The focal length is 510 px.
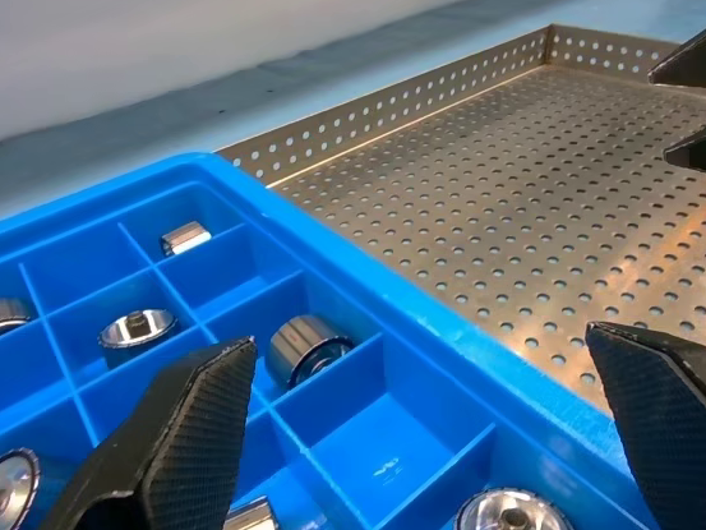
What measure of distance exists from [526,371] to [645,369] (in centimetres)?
7.2

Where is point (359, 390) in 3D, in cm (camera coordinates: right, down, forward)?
(0.3, 5.2, 20.4)

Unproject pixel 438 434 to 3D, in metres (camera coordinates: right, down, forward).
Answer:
(0.034, 0.067, 0.194)

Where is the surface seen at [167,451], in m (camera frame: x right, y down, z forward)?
(-0.024, 0.024, 0.065)

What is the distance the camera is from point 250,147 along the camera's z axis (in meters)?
0.381

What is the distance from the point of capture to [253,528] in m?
0.145

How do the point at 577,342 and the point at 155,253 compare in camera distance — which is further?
the point at 155,253

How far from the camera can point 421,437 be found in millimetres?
199

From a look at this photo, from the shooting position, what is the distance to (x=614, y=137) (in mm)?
408

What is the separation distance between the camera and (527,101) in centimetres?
48.1

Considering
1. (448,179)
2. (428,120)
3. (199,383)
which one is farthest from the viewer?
(428,120)

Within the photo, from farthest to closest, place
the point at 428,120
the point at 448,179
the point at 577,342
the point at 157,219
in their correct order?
the point at 428,120, the point at 448,179, the point at 157,219, the point at 577,342

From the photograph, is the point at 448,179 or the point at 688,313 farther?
the point at 448,179

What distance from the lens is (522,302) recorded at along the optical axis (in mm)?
263

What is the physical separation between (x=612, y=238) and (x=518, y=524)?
210 mm

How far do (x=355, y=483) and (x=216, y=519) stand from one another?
0.395 feet

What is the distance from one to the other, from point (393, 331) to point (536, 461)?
68 millimetres

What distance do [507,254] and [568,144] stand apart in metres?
0.164

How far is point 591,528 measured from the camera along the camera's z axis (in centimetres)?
13.9

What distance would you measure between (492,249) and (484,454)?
166 millimetres

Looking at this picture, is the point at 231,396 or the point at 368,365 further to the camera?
the point at 368,365

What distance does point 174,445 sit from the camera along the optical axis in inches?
2.65

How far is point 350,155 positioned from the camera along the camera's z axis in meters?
0.431
